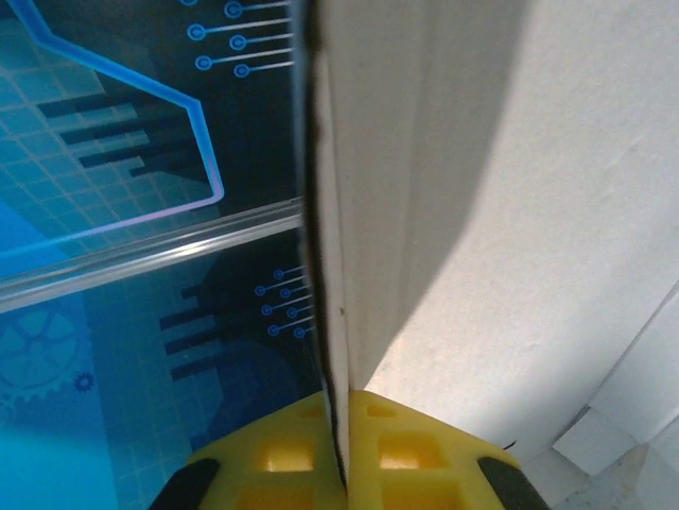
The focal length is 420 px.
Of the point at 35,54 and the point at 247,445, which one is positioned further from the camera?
the point at 35,54

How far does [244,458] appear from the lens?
0.065 meters

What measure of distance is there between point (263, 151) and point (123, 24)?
0.823ft

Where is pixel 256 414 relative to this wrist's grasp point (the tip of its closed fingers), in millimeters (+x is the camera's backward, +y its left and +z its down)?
(-547, 133, 206)

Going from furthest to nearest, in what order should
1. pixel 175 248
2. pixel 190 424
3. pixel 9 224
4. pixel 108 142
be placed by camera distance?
pixel 175 248 > pixel 190 424 > pixel 9 224 > pixel 108 142

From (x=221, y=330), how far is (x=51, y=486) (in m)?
0.306

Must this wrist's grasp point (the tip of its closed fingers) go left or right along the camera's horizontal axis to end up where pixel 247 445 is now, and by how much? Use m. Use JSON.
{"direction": "left", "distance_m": 0.017}

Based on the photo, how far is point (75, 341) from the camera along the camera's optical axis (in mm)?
649

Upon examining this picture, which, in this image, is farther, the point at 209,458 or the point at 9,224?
the point at 9,224

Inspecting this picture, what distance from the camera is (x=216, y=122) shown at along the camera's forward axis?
0.521m

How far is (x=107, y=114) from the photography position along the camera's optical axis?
0.454 metres

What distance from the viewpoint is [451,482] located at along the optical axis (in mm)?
58

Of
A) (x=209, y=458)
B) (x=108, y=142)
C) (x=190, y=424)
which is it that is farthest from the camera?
(x=190, y=424)

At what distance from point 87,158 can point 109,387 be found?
1.137 ft

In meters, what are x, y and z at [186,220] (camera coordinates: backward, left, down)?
(-0.689, 0.258, -0.064)

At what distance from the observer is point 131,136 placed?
1.614ft

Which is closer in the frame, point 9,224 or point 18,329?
point 9,224

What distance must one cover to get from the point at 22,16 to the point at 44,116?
0.364 ft

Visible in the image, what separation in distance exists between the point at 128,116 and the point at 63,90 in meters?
0.067

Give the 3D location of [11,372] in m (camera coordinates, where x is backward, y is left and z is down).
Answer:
(-0.622, 0.499, 0.171)

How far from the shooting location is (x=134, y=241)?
686mm

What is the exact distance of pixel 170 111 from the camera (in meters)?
0.479

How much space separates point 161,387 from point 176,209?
0.907 feet

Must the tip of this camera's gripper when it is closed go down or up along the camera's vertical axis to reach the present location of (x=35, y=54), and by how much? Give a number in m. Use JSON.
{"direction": "up", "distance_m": 0.219}

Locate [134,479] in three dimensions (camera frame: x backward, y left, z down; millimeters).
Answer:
(-587, 295, 314)

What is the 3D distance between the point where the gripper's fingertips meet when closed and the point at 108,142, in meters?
0.513

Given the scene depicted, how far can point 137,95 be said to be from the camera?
445 mm
